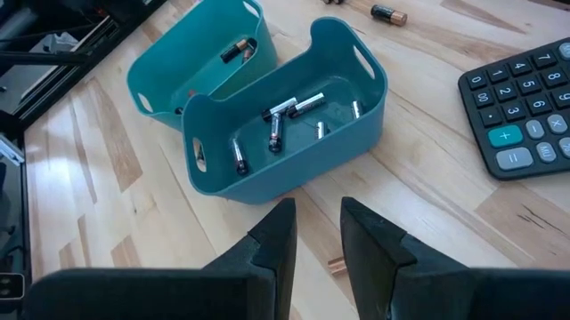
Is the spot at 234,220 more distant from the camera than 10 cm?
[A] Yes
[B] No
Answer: A
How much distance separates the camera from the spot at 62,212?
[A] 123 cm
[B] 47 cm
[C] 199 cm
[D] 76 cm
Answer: B
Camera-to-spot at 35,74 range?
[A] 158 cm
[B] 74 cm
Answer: B
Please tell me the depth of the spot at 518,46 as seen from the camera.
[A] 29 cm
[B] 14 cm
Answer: A
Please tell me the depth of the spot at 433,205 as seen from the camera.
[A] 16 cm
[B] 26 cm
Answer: B
